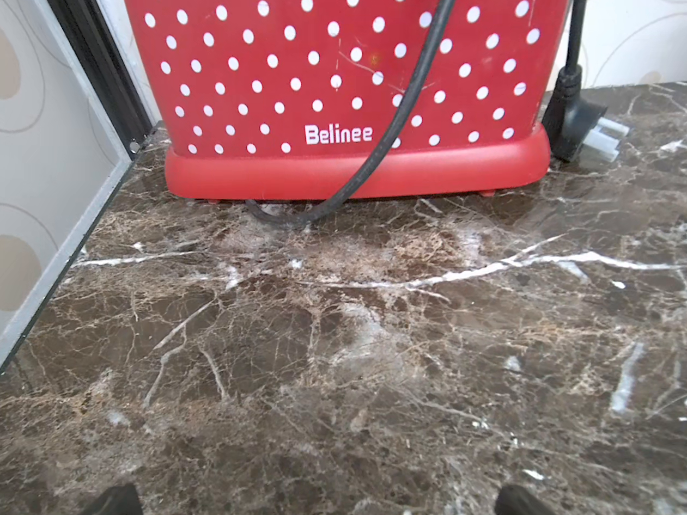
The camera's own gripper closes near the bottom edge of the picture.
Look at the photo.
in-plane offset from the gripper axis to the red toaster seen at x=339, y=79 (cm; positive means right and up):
(+1.5, +9.7)
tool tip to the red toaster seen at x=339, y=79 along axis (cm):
18.1
